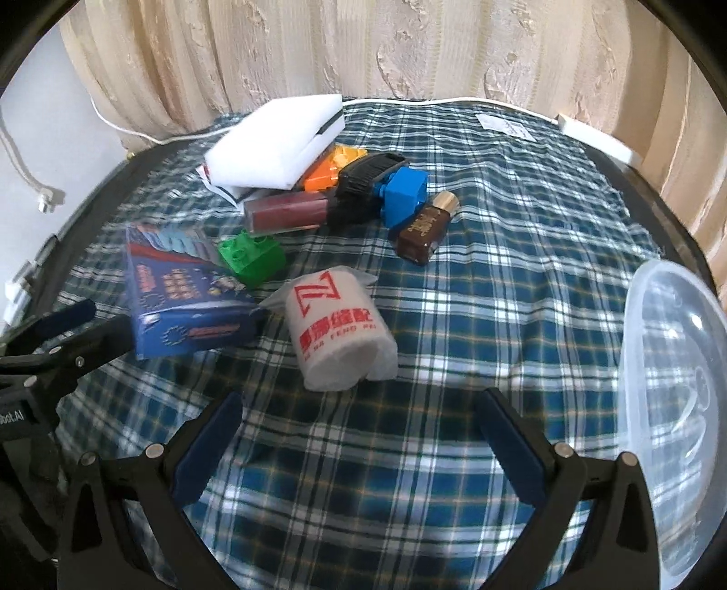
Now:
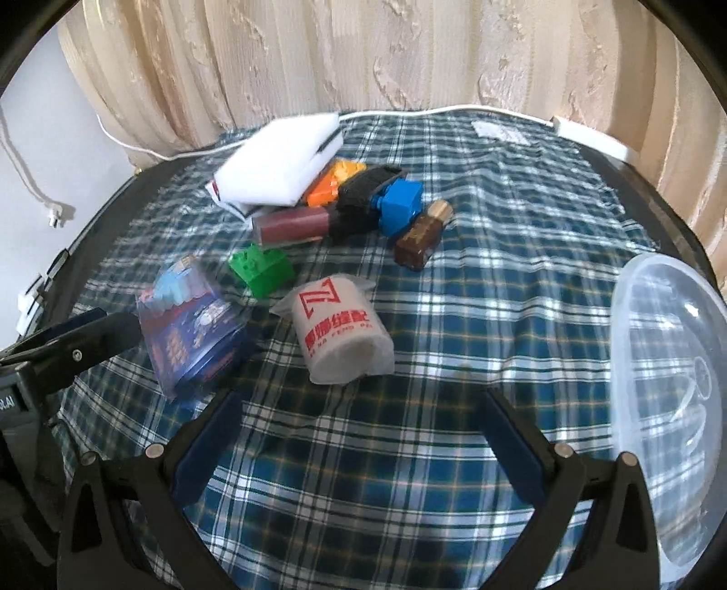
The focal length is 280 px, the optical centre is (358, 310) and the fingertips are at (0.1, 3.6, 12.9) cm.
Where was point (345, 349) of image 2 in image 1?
[346, 352]
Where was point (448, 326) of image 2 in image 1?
[454, 326]
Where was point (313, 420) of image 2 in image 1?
[306, 427]
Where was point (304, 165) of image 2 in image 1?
[301, 147]
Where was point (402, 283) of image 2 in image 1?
[405, 278]
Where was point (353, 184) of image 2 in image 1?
[354, 170]
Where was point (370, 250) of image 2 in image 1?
[370, 241]
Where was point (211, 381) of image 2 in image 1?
[197, 380]
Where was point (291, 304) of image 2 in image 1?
[285, 297]
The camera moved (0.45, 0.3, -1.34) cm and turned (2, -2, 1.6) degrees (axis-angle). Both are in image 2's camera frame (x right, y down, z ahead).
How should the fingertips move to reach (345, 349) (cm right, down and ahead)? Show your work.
Same point in image 1: (346, 352)
Lens distortion: small
With the camera's turn undone = (346, 352) rotated by (-2, 2, -1.6) degrees = (357, 362)
Parallax in y = 362 − 349 = 13 px
Pixels from centre = 362 − 310 = 52 px
Depth = (focal length × move down − pixels from centre × move ahead) ÷ parallax = (280 × 0.3 − 52 × (-1.34)) ÷ 13 = (84 − (-69.68)) ÷ 13 = 153.68 ÷ 13 = 11.8 cm
Right of the camera = (x − centre x) × depth ÷ focal length = (345 − 358) × 11.8 ÷ 280 = -0.5 cm
Down from the camera = (y − centre y) × depth ÷ focal length = (349 − 310) × 11.8 ÷ 280 = 1.6 cm
Offset = (right, down, depth) − fingertips = (-0.5, 1.6, 11.8) − (0.1, 3.6, 12.9) = (-0.6, -2.0, -1.1) cm
Would the fingertips close on that exact spot? no
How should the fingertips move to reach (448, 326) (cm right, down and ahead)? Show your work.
Same point in image 1: (454, 326)
Lens distortion: small
With the camera's turn undone = (454, 326) rotated by (-2, 2, -1.6) degrees = (466, 333)
Parallax in x = 466 − 448 = 18 px
Pixels from centre = 466 − 358 = 108 px
Depth = (focal length × move right − pixels from centre × move ahead) ÷ parallax = (280 × 0.45 − 108 × (-1.34)) ÷ 18 = (126 − (-144.72)) ÷ 18 = 270.72 ÷ 18 = 15.0 cm
Right of the camera ≈ 5.0 cm
Down from the camera ≈ 0.9 cm
Offset = (right, down, depth) − fingertips = (5.0, 0.9, 15.0) − (0.1, 3.6, 12.9) = (4.9, -2.7, 2.1) cm
Would the fingertips close on that exact spot? no
